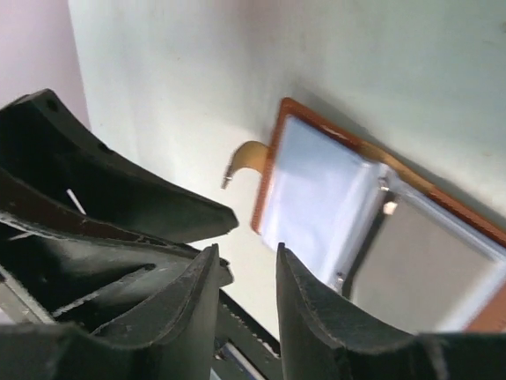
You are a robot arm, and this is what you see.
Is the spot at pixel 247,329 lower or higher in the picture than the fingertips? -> Lower.
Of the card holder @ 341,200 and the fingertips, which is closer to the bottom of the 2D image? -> The fingertips.
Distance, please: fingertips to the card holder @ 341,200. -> Roughly 3.6 inches.
